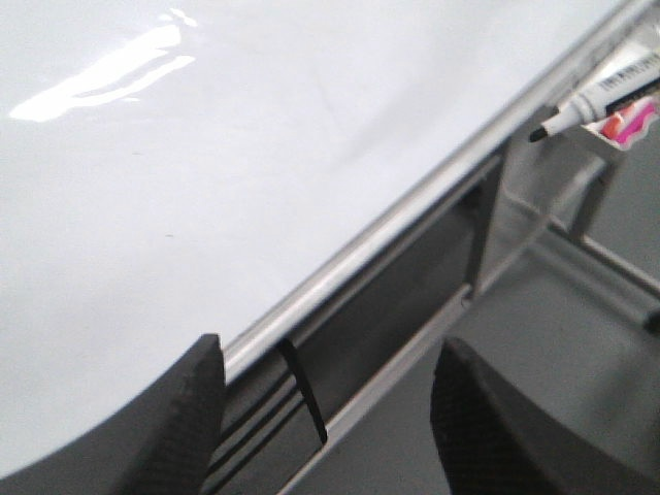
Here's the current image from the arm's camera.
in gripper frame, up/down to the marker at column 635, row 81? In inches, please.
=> 1.4 up
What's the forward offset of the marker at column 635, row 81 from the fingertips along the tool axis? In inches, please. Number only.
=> 12.7
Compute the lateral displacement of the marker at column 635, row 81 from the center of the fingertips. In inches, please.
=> 9.8 right
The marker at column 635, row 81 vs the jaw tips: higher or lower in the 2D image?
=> higher
